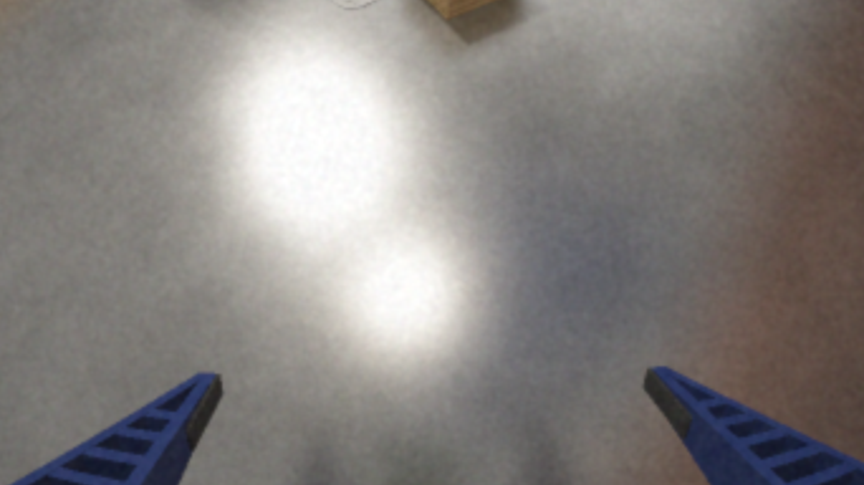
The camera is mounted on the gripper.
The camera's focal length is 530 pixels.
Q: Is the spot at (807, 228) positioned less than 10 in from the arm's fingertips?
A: Yes
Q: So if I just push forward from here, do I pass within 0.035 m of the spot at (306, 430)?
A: No
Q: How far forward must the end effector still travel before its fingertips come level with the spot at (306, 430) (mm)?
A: Roughly 45 mm
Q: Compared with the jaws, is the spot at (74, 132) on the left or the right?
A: Left
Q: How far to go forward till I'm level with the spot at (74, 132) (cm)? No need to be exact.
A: Roughly 13 cm
